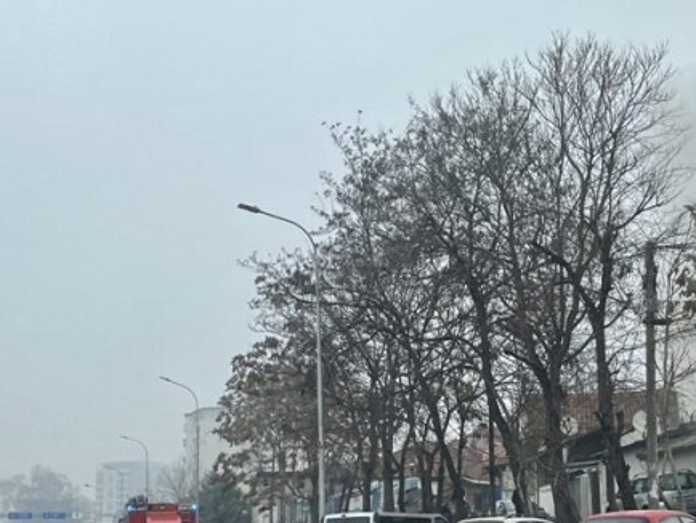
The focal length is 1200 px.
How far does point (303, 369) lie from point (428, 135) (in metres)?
14.8

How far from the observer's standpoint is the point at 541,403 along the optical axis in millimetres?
34873

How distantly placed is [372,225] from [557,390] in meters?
8.53

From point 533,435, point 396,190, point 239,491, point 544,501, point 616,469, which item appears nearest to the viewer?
point 616,469

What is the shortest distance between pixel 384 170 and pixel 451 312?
4.58 metres

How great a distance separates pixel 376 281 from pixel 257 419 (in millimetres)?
21344

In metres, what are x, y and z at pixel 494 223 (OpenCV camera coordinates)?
(3.55, -0.91, 28.91)

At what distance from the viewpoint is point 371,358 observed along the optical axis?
39.5 m

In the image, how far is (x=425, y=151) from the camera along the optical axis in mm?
29795

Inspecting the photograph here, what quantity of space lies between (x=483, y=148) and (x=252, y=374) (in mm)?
24559

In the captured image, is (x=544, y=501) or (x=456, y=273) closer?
(x=456, y=273)

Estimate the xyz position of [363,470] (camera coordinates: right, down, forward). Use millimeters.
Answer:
(580, 8051, 45763)

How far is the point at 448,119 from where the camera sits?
2878 centimetres

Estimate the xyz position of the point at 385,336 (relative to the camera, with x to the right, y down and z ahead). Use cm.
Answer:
(115, 227, 3636)

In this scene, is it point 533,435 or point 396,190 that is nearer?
point 396,190

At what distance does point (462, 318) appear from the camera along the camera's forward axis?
104 ft

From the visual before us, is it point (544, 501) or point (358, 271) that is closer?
point (358, 271)

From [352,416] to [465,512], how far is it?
6.08 m

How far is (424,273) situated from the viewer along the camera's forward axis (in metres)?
32.1

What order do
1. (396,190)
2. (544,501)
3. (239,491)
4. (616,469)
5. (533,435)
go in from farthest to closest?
(239,491)
(544,501)
(533,435)
(396,190)
(616,469)

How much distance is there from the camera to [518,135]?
91.2 ft

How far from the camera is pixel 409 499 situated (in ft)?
219

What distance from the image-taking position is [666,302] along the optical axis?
89.7 ft
